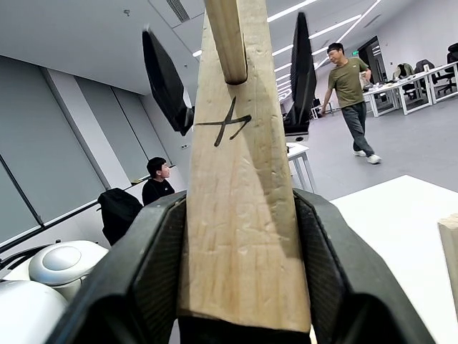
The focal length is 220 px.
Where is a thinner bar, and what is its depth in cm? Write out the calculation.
Location: (225, 36)
Edges: (215, 43), (242, 38)
Apparent size = sqrt((242 - 215)^2 + (43 - 38)^2) = 27 px
Real size ≈ 1.1 cm
Distance from the camera = focal length * real size / apparent size = 220 * 1.1 / 27 = 9.0 cm
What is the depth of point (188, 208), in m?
0.08
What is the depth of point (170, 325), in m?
0.07
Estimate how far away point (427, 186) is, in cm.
66.2
